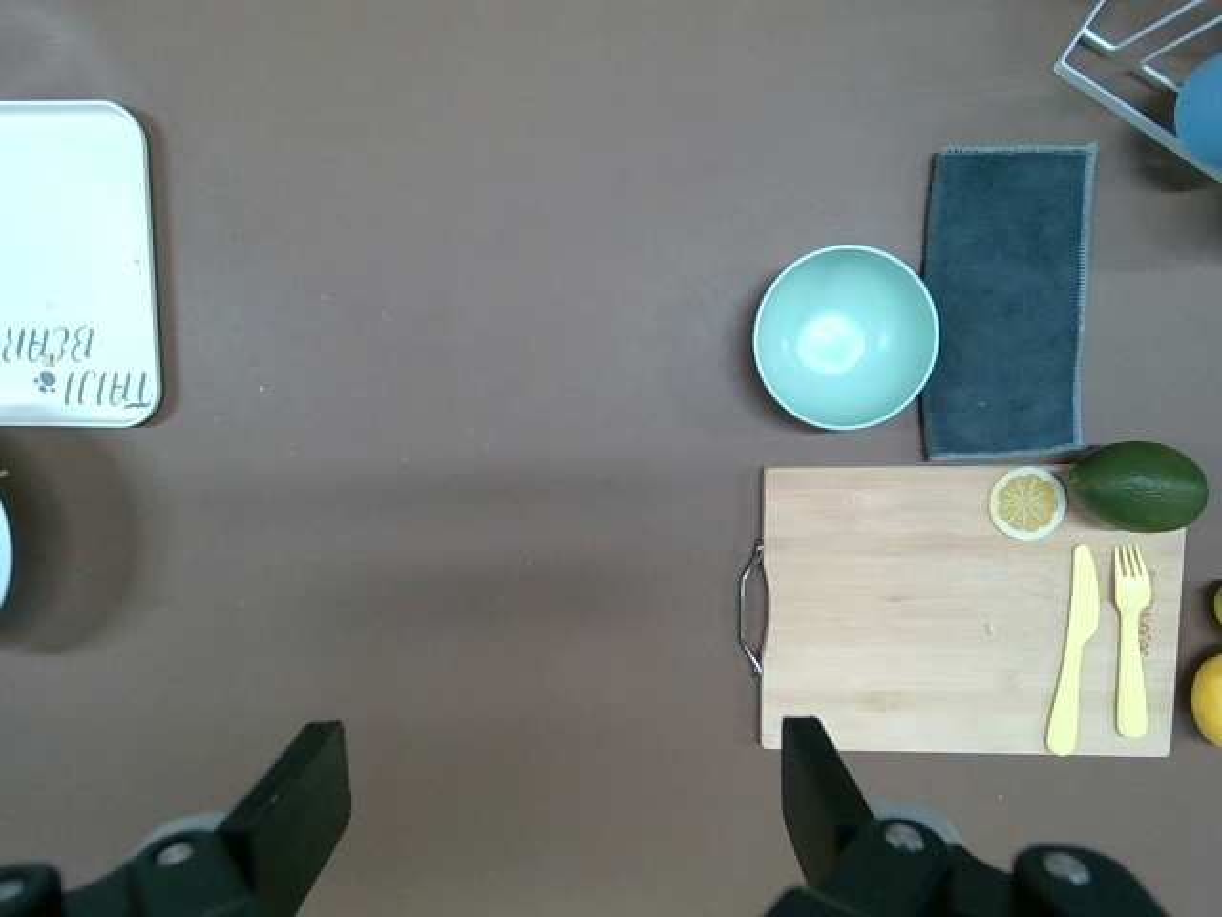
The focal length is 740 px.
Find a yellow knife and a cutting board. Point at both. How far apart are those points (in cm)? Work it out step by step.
Yellow knife: pixel (1083, 600), depth ≈ 58.3 cm
Cutting board: pixel (913, 635), depth ≈ 59.6 cm
Difference in the image plane ≈ 13.5 cm
Depth difference = 59.6 - 58.3 = 1.3 cm
Distance = √(difference in the image plane² + depth difference²) = √(13.5² + 1.3²) = 13.6 cm
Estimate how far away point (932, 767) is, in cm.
61.3
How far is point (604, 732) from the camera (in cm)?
63.3
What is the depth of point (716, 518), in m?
0.608
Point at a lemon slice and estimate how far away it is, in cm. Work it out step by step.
Pixel: (1028, 495)
Edges: (990, 503), (1066, 503)
Apparent span = 1066 - 990 = 76 px
True span ≈ 5.9 cm
Distance = focal length × true span / apparent span = 740 × 5.9 / 76 = 57.4 cm
